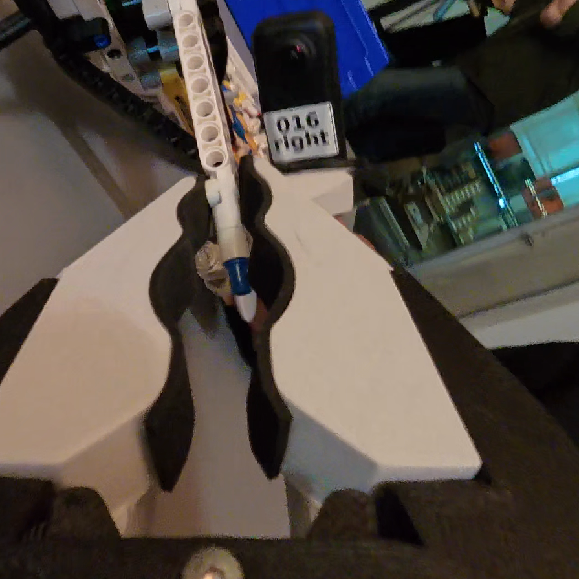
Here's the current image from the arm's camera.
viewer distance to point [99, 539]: 2 in
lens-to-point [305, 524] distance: 11 in
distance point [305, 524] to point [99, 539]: 10 in
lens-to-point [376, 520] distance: 3 in
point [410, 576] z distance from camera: 2 in
